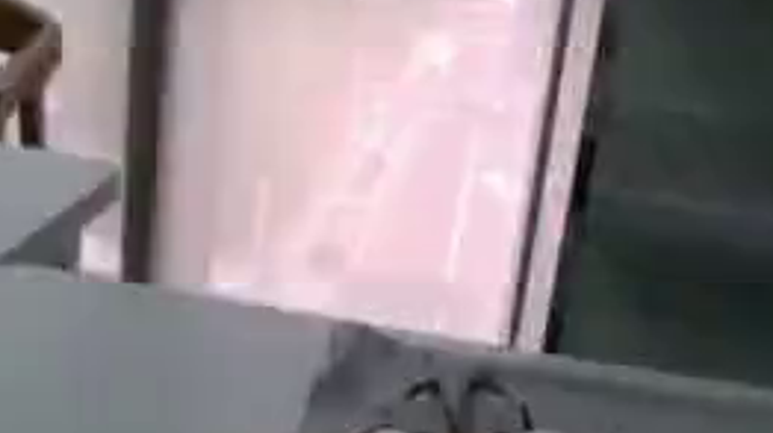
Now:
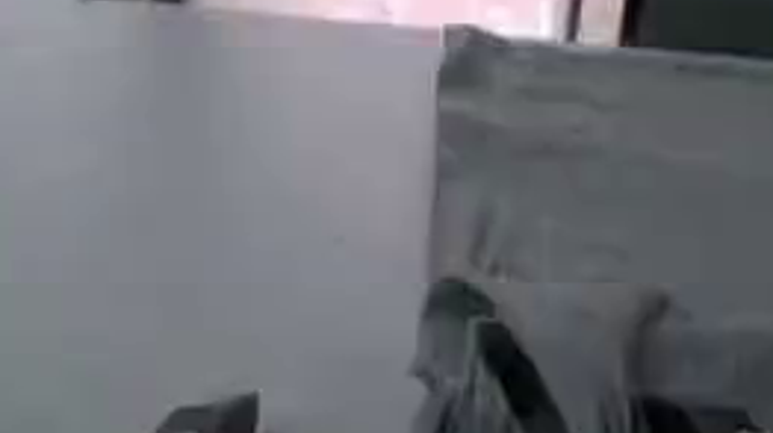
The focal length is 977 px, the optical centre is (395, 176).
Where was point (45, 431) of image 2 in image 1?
out of view
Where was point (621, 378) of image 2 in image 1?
out of view
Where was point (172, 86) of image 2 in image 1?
[48, 383]
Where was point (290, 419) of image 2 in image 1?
out of view
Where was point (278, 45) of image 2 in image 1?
[169, 332]
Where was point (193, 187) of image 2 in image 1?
out of view
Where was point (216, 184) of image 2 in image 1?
out of view
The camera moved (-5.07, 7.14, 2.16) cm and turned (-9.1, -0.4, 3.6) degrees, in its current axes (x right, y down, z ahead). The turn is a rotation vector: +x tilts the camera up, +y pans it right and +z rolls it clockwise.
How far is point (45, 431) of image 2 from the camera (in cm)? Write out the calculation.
In image 1: out of view, so can't triangulate
Estimated depth ≈ 22.5 cm
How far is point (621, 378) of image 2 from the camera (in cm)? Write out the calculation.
In image 1: out of view, so can't triangulate
Estimated depth ≈ 22.1 cm
